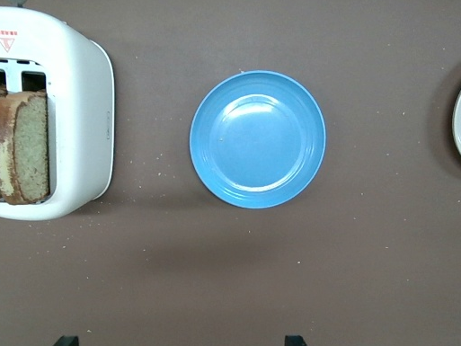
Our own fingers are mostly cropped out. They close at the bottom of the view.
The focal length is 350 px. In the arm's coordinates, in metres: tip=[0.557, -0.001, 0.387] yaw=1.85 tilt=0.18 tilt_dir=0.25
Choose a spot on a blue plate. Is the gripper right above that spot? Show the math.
Blue plate: at (259, 130)
Where the gripper would land: (200, 184)
Offset right in the image ~ 0.090 m
Offset up in the image ~ 0.080 m
Image right, in the arm's axes = (cos(yaw), sin(yaw)) = (cos(1.85), sin(1.85)) = (-0.276, 0.961)
Image up, in the arm's axes = (-sin(yaw), cos(yaw)) = (-0.961, -0.276)
Move = offset right * image right + offset up * image up = 0.090 * (-0.276, 0.961) + 0.080 * (-0.961, -0.276) = (-0.102, 0.064) m
New position = tip + move = (0.557, -0.001) + (-0.102, 0.064) = (0.455, 0.063) m
Distance to move = sqrt((-0.102)**2 + 0.064**2) = 0.120 m
Lined up (within 0.02 m)? 0.120 >= 0.02, so no
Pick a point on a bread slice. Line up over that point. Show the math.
Bread slice: at (19, 113)
Where the gripper would land: (200, 184)
Offset right in the image ~ -0.153 m
Offset up in the image ~ 0.108 m
Image right, in the arm's axes = (cos(yaw), sin(yaw)) = (cos(1.85), sin(1.85)) = (-0.276, 0.961)
Image up, in the arm's axes = (-sin(yaw), cos(yaw)) = (-0.961, -0.276)
Move = offset right * image right + offset up * image up = -0.153 * (-0.276, 0.961) + 0.108 * (-0.961, -0.276) = (-0.062, -0.177) m
New position = tip + move = (0.557, -0.001) + (-0.062, -0.177) = (0.495, -0.178) m
Distance to move = sqrt((-0.062)**2 + (-0.177)**2) = 0.188 m
Lined up to begin with (within 0.02 m)? 0.188 >= 0.02, so no
